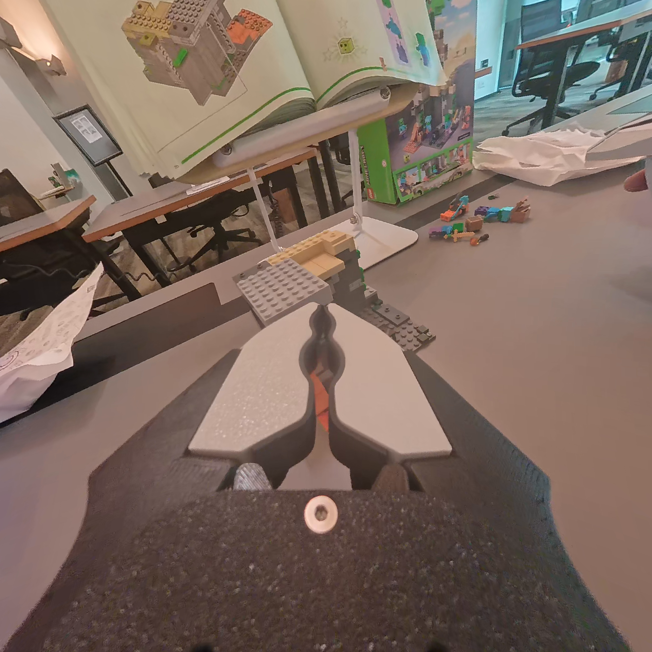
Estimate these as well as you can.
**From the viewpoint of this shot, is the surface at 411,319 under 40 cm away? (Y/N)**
Y

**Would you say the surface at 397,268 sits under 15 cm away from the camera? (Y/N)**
N

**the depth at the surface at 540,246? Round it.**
Approx. 31 cm

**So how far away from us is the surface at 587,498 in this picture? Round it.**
Approx. 14 cm

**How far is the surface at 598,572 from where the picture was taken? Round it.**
Approx. 12 cm

